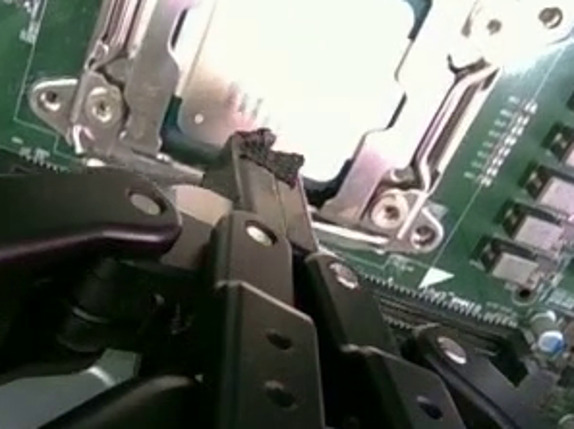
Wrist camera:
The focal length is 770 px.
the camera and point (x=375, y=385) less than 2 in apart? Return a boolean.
false
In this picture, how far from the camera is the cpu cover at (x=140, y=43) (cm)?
Roughly 15.9 cm from the viewpoint.
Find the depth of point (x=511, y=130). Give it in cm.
Estimated at 17.9 cm.
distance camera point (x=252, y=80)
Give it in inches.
6.4 in or so.
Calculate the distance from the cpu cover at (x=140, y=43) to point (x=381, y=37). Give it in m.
I'd say 0.050 m.
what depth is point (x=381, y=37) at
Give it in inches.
About 6.3 in from the camera.
